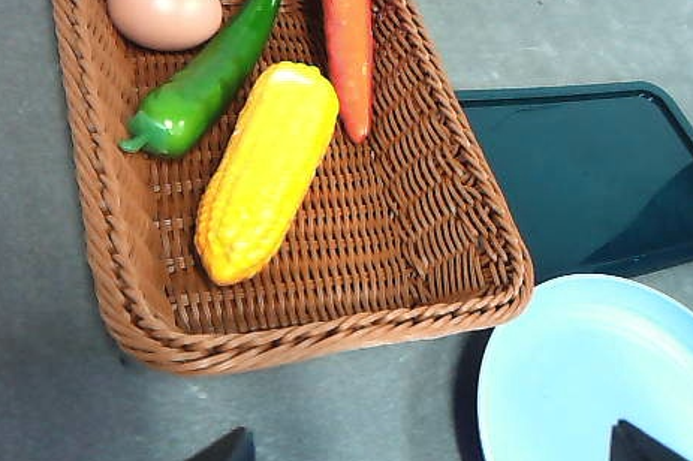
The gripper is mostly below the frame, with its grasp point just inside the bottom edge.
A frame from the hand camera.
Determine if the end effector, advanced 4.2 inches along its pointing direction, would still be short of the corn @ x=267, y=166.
yes
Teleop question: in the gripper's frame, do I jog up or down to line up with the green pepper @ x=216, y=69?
In the tool frame, the vertical direction toward the green pepper @ x=216, y=69 is up.
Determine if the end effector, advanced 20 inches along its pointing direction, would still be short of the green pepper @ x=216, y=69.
no
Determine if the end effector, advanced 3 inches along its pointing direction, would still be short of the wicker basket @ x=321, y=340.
yes
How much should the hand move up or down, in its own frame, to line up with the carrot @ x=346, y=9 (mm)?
The gripper's vertical error to the carrot @ x=346, y=9, expressed in its own frame, is 79 millimetres up.
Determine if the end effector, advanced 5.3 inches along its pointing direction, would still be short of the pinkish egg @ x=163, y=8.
yes
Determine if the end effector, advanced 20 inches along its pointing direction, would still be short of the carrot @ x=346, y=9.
no
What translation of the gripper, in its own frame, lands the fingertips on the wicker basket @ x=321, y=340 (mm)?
It's 48 millimetres left, 50 millimetres down and 147 millimetres forward in the gripper's frame.
